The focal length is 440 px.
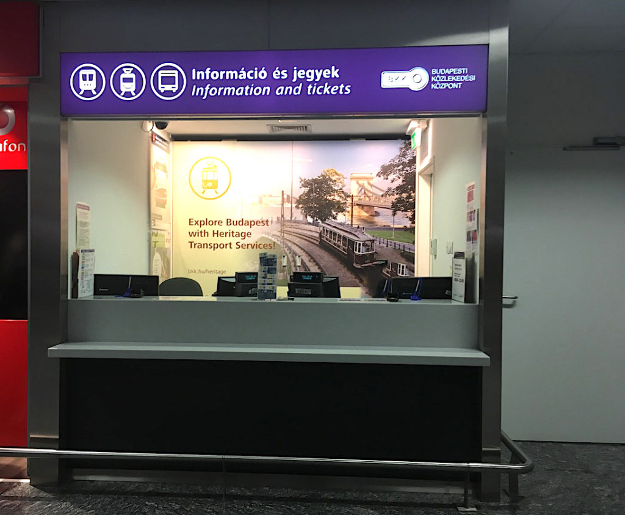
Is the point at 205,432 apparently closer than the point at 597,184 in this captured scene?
Yes

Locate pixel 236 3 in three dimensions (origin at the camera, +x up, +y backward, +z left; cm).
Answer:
(170, -296, 51)

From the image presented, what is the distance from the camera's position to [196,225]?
584cm

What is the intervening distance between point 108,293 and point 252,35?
6.99 ft

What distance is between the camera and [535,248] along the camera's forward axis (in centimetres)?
375

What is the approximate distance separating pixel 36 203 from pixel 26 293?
717 mm

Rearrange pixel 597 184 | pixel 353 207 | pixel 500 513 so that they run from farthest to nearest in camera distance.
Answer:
pixel 353 207, pixel 597 184, pixel 500 513

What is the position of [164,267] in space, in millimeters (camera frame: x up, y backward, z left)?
(-132, -5594, 1883)

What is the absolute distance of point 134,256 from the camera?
15.9ft

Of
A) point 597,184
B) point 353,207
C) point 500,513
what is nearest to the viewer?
point 500,513

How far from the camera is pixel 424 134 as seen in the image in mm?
5066

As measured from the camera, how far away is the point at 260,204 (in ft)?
19.1

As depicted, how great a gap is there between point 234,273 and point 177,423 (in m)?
2.93

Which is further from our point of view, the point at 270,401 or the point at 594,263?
the point at 594,263

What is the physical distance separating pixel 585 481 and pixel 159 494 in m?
2.90

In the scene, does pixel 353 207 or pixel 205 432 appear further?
pixel 353 207

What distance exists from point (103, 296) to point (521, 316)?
11.1ft

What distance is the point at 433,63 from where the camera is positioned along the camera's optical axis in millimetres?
2879

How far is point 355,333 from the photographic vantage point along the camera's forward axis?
2.95 metres

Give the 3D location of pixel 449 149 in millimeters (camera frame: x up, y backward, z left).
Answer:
(981, -3992, -1244)

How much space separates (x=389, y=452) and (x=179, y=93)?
2781 millimetres

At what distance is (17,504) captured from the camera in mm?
2744

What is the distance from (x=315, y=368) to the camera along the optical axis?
2930 millimetres
